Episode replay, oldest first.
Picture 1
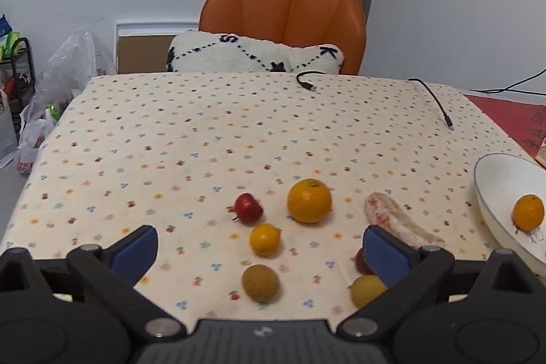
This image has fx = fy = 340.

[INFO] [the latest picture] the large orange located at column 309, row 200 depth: 27.6 cm
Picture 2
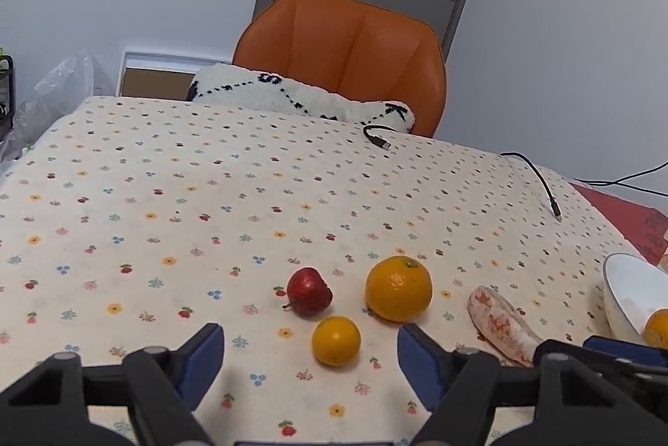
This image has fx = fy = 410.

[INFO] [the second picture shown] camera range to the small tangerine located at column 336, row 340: 19.1 cm
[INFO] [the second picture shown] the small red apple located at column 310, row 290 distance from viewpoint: 21.5 cm
